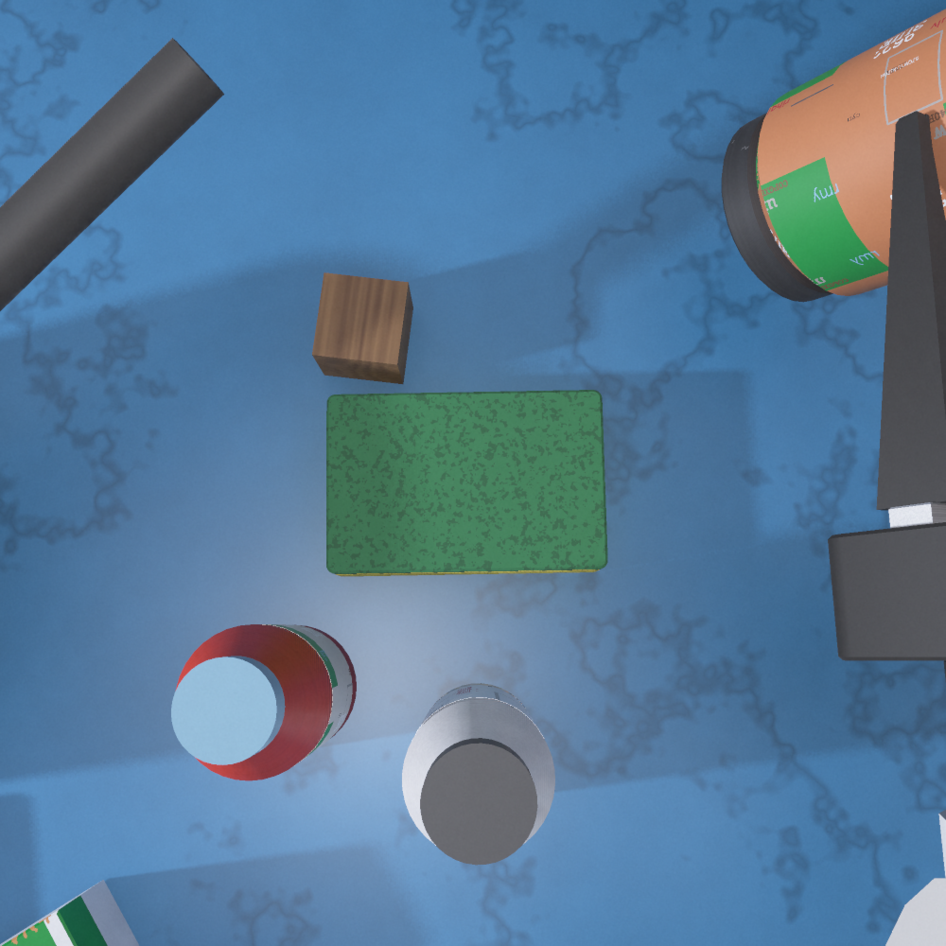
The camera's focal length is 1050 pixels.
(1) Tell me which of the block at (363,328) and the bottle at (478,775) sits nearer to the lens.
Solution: The bottle
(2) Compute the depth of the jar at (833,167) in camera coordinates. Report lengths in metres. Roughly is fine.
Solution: About 0.32 m
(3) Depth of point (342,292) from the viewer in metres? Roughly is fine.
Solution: About 0.40 m
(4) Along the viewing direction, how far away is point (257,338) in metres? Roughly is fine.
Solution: About 0.44 m
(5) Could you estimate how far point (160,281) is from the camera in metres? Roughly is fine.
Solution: About 0.44 m
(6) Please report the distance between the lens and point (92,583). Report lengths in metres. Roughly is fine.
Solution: About 0.42 m
